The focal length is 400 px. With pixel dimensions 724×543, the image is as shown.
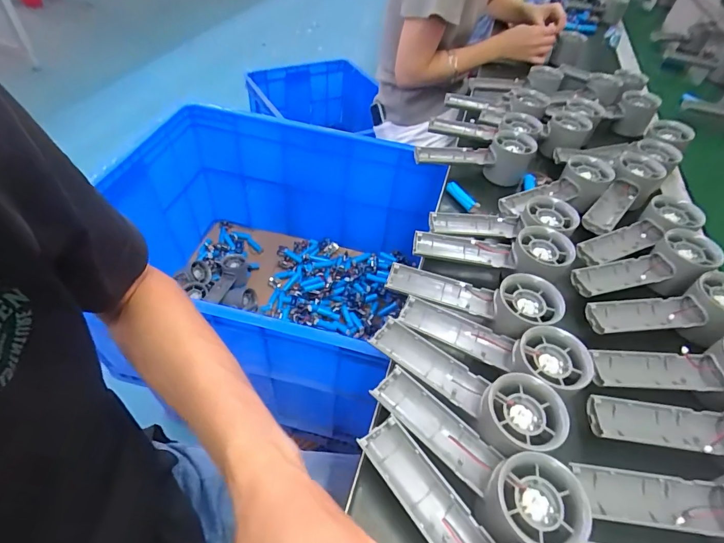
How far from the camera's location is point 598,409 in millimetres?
330

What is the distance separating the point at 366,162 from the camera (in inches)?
31.63

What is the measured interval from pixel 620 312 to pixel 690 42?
99.9 cm

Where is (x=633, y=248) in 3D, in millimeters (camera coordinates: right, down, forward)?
(309, -27, 461)

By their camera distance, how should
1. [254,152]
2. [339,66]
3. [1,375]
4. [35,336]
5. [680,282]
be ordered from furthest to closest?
[339,66], [254,152], [680,282], [35,336], [1,375]

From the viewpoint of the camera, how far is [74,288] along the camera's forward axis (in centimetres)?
25.8

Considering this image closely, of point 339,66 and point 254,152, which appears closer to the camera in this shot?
point 254,152

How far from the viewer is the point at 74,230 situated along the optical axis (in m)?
0.244

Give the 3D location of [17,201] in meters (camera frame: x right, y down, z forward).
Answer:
(-0.182, -0.037, 0.212)

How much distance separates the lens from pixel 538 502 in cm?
26.4

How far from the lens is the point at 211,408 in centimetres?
27.3

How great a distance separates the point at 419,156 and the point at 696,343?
37.2cm

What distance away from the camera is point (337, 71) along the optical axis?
4.987 ft

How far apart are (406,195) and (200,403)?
2.141 ft

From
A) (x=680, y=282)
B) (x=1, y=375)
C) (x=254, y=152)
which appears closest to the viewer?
(x=1, y=375)

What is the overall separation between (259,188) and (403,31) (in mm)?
443

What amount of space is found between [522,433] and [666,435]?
12.8 cm

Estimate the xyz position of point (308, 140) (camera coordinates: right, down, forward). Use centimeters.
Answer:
(-10.5, -25.9, 79.5)

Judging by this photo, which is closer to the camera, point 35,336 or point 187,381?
point 35,336

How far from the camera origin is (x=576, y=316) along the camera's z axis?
45.1 cm

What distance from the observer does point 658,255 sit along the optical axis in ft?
1.439

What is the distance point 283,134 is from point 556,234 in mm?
572
